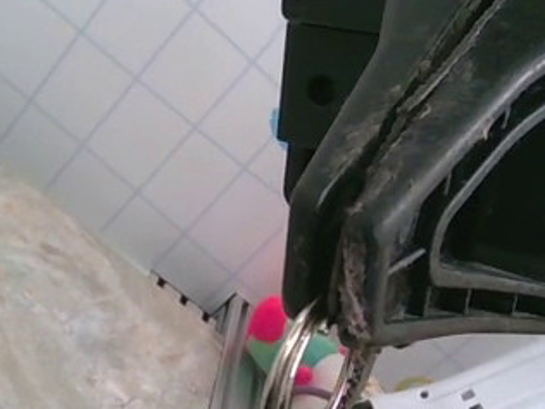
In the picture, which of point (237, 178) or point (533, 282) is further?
point (237, 178)

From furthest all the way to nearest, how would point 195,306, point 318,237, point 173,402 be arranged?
point 195,306, point 173,402, point 318,237

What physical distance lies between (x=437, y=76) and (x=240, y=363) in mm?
603

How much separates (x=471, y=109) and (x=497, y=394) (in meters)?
0.389

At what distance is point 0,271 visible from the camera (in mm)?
512

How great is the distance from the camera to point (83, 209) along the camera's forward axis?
2.349ft

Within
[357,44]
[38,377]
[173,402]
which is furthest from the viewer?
[173,402]

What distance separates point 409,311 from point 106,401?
45.6 centimetres

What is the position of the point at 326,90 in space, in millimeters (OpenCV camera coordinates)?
(11, -23, 145)

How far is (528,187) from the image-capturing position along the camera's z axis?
0.366 feet

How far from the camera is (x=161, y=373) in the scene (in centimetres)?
56.0

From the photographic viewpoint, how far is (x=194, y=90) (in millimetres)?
662

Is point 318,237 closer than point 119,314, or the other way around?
point 318,237

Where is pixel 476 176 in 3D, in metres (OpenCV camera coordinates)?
(0.023, -0.003, 0.077)

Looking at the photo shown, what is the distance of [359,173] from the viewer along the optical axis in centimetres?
6.8

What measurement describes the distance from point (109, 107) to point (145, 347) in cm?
24.4

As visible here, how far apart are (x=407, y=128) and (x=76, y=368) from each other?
1.540 ft

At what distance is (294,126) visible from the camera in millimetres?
147

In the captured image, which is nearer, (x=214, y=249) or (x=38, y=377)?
(x=38, y=377)

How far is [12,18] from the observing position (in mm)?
646

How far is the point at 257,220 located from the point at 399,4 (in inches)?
24.30

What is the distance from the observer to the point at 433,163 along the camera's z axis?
0.223 ft

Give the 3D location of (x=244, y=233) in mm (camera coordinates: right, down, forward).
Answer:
(-30, 32, 717)
